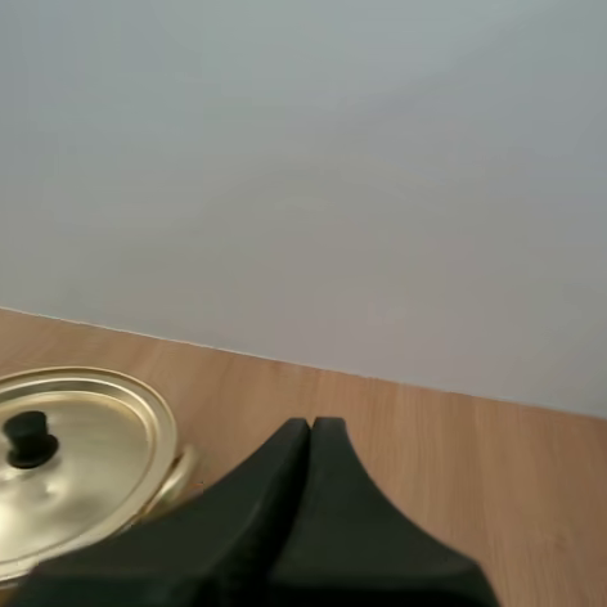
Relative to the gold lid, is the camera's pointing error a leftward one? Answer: no
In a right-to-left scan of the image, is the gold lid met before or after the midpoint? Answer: after
